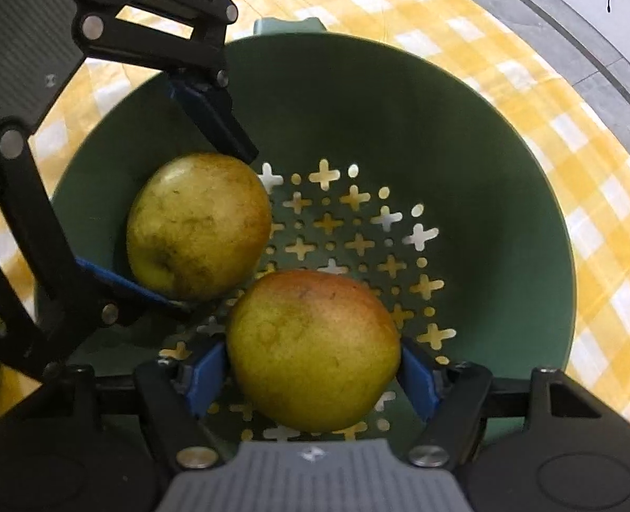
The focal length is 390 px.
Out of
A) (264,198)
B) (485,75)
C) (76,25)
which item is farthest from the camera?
(485,75)

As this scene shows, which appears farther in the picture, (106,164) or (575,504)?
(106,164)

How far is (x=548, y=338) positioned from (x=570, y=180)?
0.17 metres

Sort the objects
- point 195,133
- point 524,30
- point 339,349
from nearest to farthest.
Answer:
point 339,349, point 195,133, point 524,30

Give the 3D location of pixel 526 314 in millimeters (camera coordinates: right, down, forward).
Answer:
(81, 23, 135)

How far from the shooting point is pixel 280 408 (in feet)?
0.38

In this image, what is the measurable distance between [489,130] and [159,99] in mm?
140

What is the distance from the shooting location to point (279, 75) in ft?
0.55

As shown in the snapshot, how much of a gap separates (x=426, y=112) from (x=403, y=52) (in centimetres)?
2.9

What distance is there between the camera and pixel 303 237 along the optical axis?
0.21m

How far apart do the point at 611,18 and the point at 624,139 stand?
0.52m

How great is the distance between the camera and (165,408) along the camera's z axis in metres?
0.07

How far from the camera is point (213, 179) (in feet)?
0.43

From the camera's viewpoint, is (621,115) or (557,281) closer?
(557,281)

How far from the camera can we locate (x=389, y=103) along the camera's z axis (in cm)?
17.2

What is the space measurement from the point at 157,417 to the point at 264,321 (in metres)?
0.05

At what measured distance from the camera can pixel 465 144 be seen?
0.525 ft

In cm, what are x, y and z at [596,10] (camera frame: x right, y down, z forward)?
(96.6, -83.9, 88.8)

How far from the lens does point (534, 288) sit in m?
0.14

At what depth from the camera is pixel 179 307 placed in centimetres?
15.1

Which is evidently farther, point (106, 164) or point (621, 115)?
point (621, 115)

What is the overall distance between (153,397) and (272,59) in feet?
0.48

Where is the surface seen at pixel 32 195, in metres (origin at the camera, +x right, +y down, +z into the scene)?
(-0.071, -0.015, 0.079)
